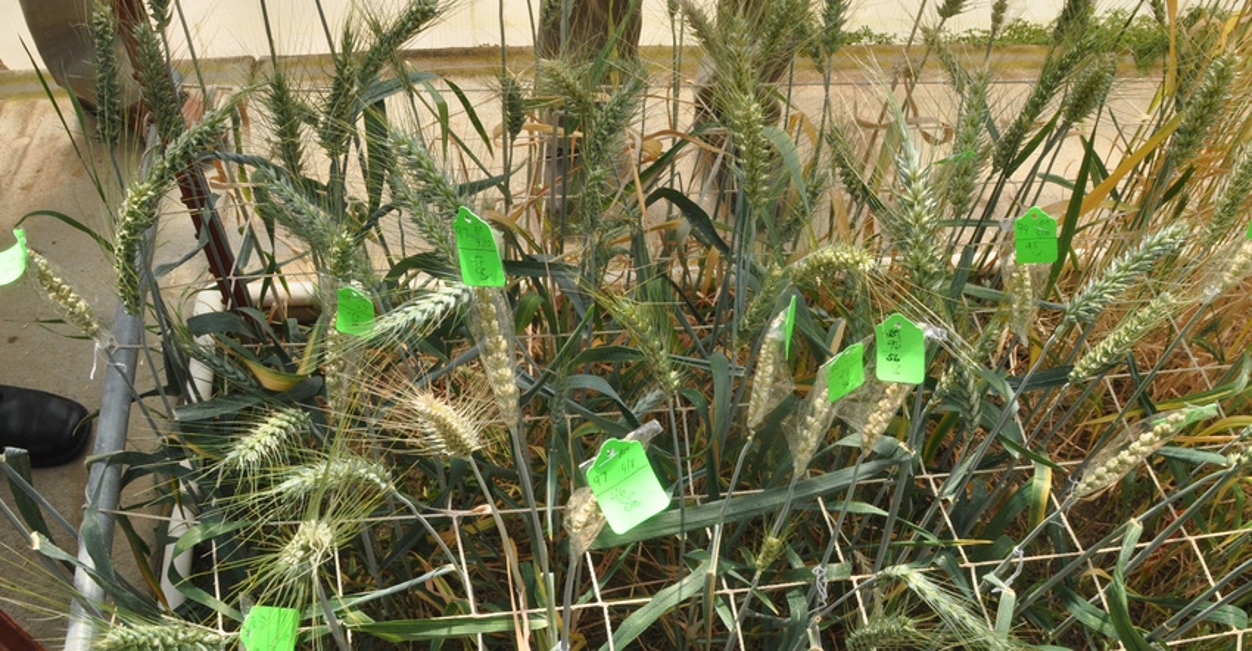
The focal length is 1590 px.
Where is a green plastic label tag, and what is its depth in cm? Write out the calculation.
Pixel: (625, 485)
Edges: (610, 439), (638, 523)
Span in the image = √((638 − 610)² + (523 − 439)²) = 89 px
True span ≈ 4.8 cm
Distance from the camera = focal length × true span / span in the image = 1590 × 4.8 / 89 = 85.8 cm
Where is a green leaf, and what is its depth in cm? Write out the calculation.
Pixel: (748, 505)
Edges: (592, 544), (899, 464)
Span in the image = √((899 − 592)² + (544 − 464)²) = 317 px
True span ≈ 20.4 cm
Distance from the camera = focal length × true span / span in the image = 1590 × 20.4 / 317 = 102.3 cm
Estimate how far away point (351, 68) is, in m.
1.031
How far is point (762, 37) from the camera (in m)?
1.069
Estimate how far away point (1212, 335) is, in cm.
135.7
